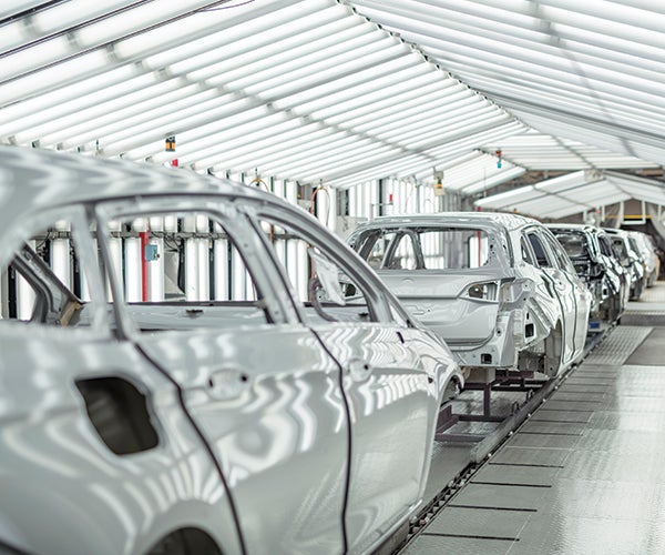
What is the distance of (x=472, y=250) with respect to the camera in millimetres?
42938

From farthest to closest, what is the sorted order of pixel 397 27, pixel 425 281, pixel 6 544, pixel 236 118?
1. pixel 236 118
2. pixel 397 27
3. pixel 425 281
4. pixel 6 544

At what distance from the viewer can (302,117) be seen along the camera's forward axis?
18.1 meters

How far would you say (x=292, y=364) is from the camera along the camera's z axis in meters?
3.10

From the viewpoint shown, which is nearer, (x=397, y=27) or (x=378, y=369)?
(x=378, y=369)

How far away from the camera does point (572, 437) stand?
8375 millimetres

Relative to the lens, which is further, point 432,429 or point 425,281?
point 425,281

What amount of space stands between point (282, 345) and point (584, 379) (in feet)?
31.3

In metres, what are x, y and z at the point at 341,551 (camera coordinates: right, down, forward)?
(0.03, 0.91, 3.48)

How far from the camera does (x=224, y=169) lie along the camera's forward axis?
19.3 meters

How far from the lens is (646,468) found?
7.13 metres

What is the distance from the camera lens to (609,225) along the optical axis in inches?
2233

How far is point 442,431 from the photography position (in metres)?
8.82

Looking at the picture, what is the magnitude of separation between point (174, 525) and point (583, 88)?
43.5 ft

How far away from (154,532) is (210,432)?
34 centimetres

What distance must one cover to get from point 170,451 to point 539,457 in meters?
5.62

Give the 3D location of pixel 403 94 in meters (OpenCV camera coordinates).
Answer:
(1.29, -3.29, 18.83)

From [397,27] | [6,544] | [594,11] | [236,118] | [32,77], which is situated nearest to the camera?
[6,544]

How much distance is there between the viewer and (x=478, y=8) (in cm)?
1112

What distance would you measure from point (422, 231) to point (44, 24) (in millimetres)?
4309

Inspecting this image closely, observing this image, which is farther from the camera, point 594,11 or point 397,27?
point 397,27

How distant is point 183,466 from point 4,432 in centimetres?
54

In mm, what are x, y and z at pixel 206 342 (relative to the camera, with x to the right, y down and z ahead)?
(-326, 168, 2703)
